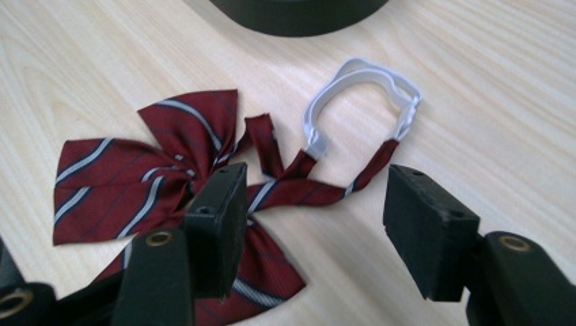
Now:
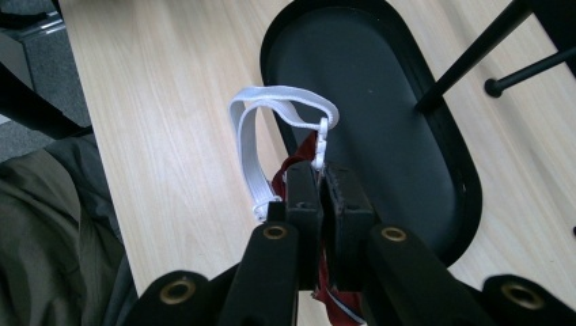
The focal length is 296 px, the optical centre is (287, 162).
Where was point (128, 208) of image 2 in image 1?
out of view
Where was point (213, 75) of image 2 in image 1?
out of view
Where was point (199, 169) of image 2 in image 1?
[51, 26]
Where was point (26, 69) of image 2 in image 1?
out of view
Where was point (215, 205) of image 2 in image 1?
[84, 55]
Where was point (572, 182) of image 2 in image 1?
out of view
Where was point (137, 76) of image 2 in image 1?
out of view
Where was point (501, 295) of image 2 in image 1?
on the gripper
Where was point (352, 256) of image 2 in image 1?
on the gripper
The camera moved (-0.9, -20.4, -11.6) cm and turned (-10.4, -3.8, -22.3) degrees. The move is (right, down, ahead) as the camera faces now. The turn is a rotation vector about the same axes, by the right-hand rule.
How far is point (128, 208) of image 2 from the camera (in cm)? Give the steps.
In image 1: out of view, so can't triangulate
Estimated depth ≈ 31.9 cm
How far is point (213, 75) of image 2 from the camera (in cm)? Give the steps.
In image 1: out of view, so can't triangulate
Estimated depth ≈ 33.5 cm
